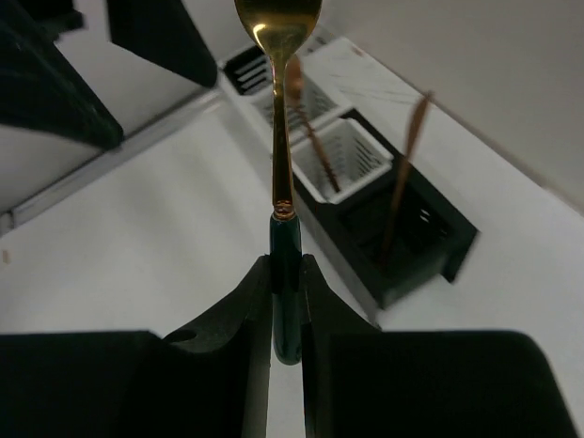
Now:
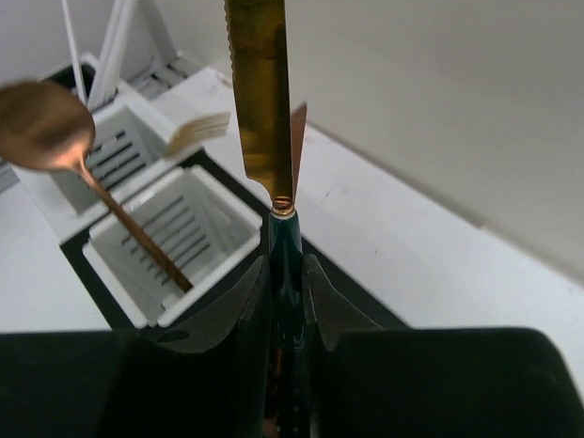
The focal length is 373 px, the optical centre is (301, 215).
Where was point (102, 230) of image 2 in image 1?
[299, 148]
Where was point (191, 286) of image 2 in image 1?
[339, 190]
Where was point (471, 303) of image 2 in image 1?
[522, 237]
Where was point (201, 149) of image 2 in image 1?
[354, 108]
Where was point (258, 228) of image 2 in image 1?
[388, 159]
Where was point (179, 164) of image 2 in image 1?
[340, 116]
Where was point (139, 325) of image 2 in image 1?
[320, 201]
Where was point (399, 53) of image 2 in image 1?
[501, 49]
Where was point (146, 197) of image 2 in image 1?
[321, 133]
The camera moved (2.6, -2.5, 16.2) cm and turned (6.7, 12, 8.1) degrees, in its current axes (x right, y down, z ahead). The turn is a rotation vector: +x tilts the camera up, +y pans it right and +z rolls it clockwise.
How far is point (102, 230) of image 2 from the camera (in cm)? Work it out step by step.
Same point in image 1: (299, 148)
Lens distortion: small
Corrected for the turn = (299, 148) rotated by (-6.7, -12, -8.1) degrees = (214, 198)
Shift in x = 214 - 102 = 112 px
Pixels from centre = 214 - 301 = -87 px
Depth = (focal length · move right - pixels from centre · move ahead) / shift = (373 · 2.6 - (-87) · 16.2) / 112 = (969.8 - (-1409.4)) / 112 = 2379.2 / 112 = 21.2 cm
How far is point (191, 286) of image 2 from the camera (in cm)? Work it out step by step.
Same point in image 1: (339, 190)
Lens distortion: small
Corrected for the turn = (339, 190) rotated by (-6.7, -12, -8.1) degrees = (260, 234)
Shift in x = 260 - 191 = 69 px
Pixels from centre = 260 - 301 = -41 px
Depth = (focal length · move right - pixels from centre · move ahead) / shift = (373 · 2.6 - (-41) · 16.2) / 69 = (969.8 - (-664.2)) / 69 = 1634 / 69 = 23.7 cm
